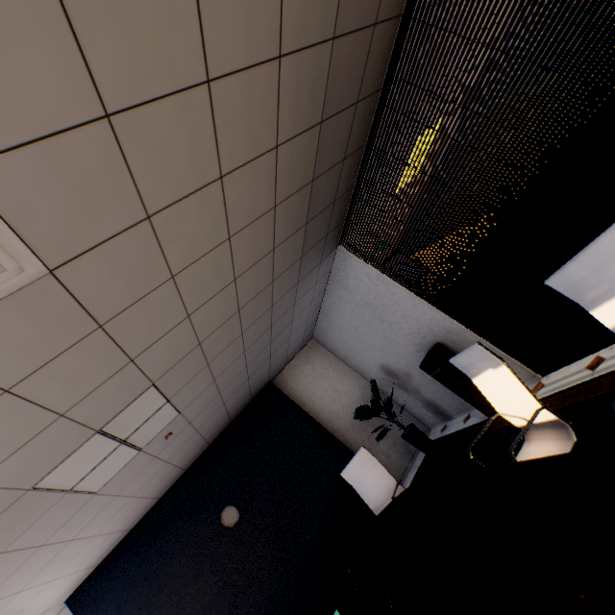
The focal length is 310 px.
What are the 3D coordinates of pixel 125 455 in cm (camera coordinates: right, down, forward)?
(-178, 145, 300)

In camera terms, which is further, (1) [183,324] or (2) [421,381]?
(2) [421,381]

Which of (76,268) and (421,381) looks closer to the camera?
(76,268)

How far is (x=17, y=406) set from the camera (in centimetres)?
165

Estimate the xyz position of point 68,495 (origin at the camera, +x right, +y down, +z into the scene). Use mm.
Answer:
(-2016, 1586, 2596)

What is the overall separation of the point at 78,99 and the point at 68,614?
6.28m

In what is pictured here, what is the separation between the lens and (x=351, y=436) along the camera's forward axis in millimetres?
5824

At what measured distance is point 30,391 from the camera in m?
1.66

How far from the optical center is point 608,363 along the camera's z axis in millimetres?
2775

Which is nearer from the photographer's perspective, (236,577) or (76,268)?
(76,268)

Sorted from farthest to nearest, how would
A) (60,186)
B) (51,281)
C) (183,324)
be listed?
(183,324) > (51,281) > (60,186)

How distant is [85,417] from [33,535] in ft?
4.44

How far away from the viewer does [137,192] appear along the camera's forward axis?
4.84ft

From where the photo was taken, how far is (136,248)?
1.66 meters

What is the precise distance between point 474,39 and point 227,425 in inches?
227

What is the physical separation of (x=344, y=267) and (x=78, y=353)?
3.54m

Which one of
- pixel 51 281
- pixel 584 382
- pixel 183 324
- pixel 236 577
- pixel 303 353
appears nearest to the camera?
pixel 51 281

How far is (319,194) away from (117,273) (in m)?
1.99

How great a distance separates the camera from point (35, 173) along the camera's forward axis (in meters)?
1.11

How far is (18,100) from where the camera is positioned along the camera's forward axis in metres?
0.97

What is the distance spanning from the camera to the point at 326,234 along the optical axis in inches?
150

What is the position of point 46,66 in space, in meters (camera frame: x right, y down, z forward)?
(-0.83, -0.76, 0.97)

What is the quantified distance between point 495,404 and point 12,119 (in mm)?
3064
